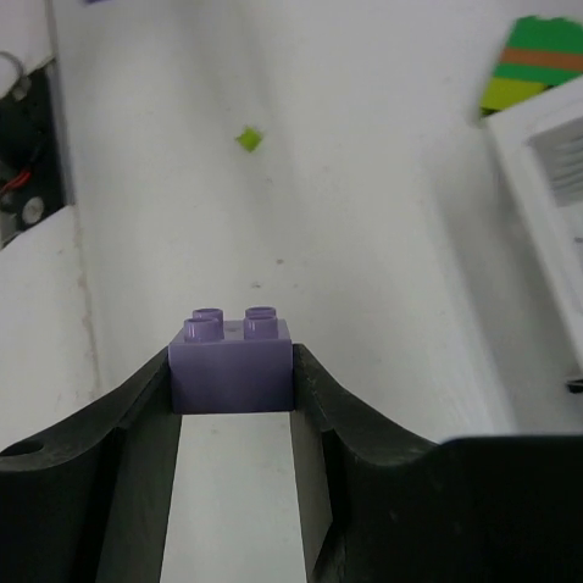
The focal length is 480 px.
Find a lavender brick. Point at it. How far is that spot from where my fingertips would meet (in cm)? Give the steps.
Where the fingertips would meet: at (236, 356), depth: about 14.9 cm
Lavender brick: at (231, 366), depth: about 12.3 cm
Ahead = object depth - fingertip depth = 12.3 - 14.9 = -2.6 cm
Right of the fingertips: about -0.1 cm
Down from the fingertips: about -0.1 cm
Straight-line distance = sqrt(ahead^2 + right^2 + down^2) = sqrt((-2.6)^2 + (-0.1)^2 + (-0.1)^2) = 2.6 cm
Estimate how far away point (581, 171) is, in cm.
22.4
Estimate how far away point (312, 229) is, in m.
0.369
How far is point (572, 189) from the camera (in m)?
0.243
